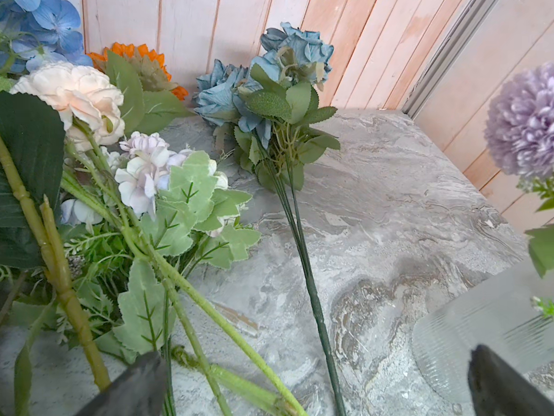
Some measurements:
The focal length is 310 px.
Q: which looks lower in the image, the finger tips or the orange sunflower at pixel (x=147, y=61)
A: the finger tips
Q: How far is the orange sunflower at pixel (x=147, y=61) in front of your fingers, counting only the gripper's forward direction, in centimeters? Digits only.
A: 33.7
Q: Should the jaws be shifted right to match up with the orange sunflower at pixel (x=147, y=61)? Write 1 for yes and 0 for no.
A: 0
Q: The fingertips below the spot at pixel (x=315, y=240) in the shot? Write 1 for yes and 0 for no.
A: 1
